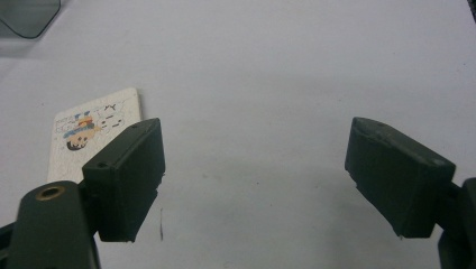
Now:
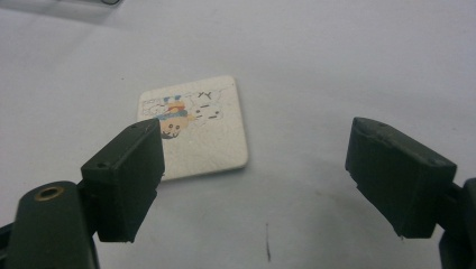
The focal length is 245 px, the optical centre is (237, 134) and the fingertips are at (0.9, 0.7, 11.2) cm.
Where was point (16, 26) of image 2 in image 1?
out of view
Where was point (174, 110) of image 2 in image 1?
[83, 124]
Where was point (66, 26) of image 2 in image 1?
out of view
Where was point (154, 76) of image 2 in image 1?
[70, 98]
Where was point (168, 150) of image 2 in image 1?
[77, 160]
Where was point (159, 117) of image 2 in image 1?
[71, 132]
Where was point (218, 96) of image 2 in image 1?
[121, 107]
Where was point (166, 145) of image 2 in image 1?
[76, 155]
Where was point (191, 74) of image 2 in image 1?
[102, 91]
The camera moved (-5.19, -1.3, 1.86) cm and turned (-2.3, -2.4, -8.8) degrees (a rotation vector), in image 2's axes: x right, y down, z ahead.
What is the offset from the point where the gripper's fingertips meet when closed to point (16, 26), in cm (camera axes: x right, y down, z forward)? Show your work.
Match in image 1: out of view, so can't triangulate
Depth ≈ 20.1 cm
Right of the camera ≈ -18.3 cm
Down from the camera ≈ -8.9 cm
Offset = (right, down, depth) − fingertips = (-18.3, -8.9, 20.1) − (0.9, 0.7, 11.2) = (-19.2, -9.6, 8.9) cm
Is that point where the fingertips would close? no
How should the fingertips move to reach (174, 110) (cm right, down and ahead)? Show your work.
Match in image 1: (83, 124)
Lens distortion: small
Corrected for the turn = (83, 124) rotated by (2.3, 2.4, 8.8) degrees = (100, 92)
Parallax in x = 100 − 174 = -74 px
Pixels from centre = 100 − 237 = -137 px
Depth = (focal length × move right − pixels from centre × move ahead) / parallax = (245 × (-5.19) − (-137) × 1.86) / (-74) = (-1271.55 − (-254.82)) / (-74) = -1016.73 / (-74) = 13.7 cm
Right of the camera = (x − centre x) × depth / focal length = (174 − 237) × 13.7 / 245 = -3.5 cm
Down from the camera = (y − centre y) × depth / focal length = (110 − 134) × 13.7 / 245 = -1.3 cm
Offset = (right, down, depth) − fingertips = (-3.5, -1.3, 13.7) − (0.9, 0.7, 11.2) = (-4.4, -2.0, 2.5) cm
Is that point where the fingertips would close? no
